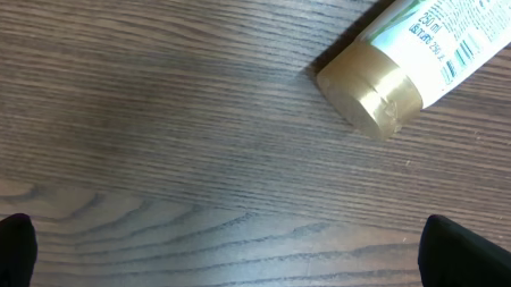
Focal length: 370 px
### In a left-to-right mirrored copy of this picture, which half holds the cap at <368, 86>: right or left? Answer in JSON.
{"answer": "left"}

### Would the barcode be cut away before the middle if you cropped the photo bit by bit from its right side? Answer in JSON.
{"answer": "yes"}

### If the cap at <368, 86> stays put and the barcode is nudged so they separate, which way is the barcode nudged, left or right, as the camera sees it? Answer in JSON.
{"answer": "right"}

